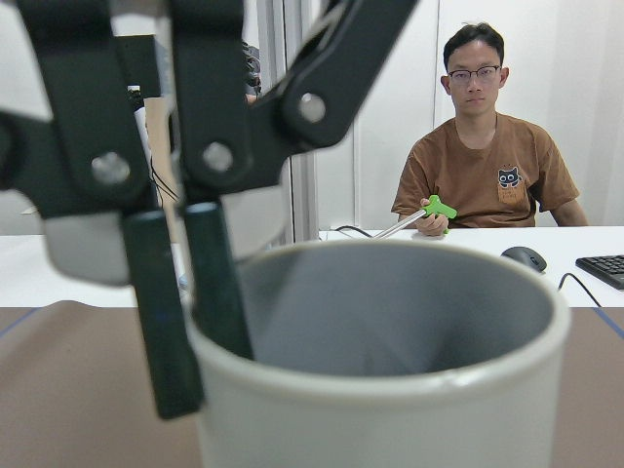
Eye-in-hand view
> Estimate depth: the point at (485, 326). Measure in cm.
roughly 13.0 cm
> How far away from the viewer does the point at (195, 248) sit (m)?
roughly 0.090 m
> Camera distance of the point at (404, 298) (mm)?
roughly 147 mm
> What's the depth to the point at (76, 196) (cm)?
roughly 8.0 cm
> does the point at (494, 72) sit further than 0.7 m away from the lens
yes
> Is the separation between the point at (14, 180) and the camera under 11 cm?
yes
